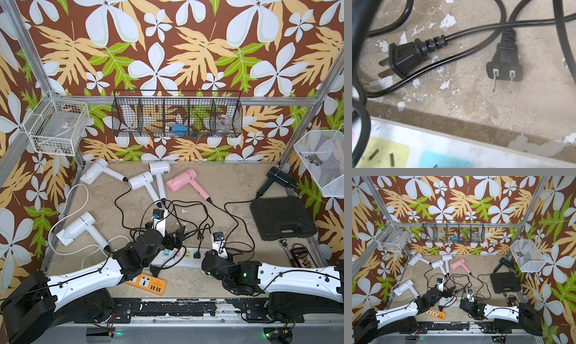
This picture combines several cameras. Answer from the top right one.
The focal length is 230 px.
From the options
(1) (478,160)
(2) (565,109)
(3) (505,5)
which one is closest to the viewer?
(1) (478,160)

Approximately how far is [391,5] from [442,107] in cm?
11.8

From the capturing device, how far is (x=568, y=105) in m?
0.157

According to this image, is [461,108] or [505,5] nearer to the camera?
[461,108]

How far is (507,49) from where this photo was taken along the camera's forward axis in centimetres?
17.3

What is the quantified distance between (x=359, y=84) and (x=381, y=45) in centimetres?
4.2

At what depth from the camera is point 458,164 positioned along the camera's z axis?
0.137 metres

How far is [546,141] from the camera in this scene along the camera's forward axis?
15.4 cm

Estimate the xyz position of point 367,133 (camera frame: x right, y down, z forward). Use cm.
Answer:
(-5.6, 2.8, 14.7)

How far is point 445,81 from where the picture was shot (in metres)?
0.194

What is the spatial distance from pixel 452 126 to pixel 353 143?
0.213ft

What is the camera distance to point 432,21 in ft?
0.723

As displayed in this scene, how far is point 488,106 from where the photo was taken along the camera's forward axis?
0.175 m

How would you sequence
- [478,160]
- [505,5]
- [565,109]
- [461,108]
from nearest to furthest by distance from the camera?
[478,160] → [565,109] → [461,108] → [505,5]

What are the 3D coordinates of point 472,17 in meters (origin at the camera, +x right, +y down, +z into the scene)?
(0.009, -0.057, 0.210)

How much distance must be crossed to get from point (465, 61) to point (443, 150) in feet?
0.258

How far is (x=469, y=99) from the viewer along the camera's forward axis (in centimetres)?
18.2

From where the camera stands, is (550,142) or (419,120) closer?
(550,142)

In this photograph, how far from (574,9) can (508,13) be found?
0.189 ft

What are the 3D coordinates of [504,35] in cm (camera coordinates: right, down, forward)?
(3.3, -3.6, 18.1)

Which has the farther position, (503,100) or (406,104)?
(406,104)

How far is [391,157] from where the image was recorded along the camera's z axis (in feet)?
0.496

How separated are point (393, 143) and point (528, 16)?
0.141 m
